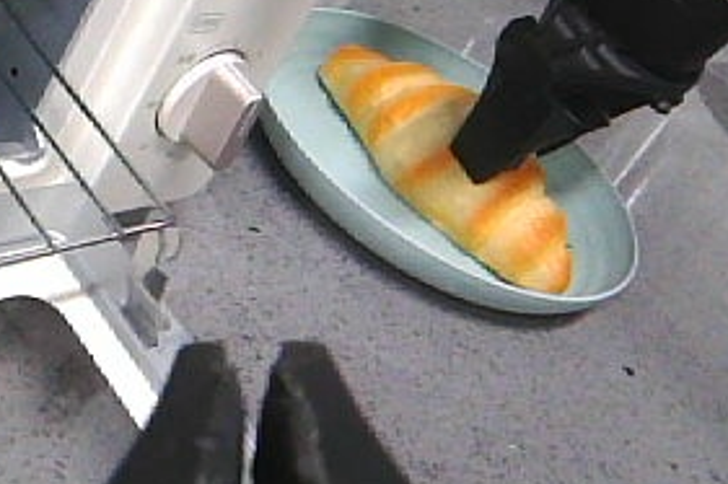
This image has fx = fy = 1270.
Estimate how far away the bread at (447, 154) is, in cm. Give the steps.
Real size ≈ 15.4 cm
Opposite edges: (339, 46), (572, 279)
Apparent size = √((572 − 339)² + (279 − 46)²) = 330 px
Depth = focal length × real size / apparent size = 1270 × 15.4 / 330 = 59.3 cm
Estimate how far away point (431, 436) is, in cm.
43.8
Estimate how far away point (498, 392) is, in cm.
47.3
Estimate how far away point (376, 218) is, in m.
0.49
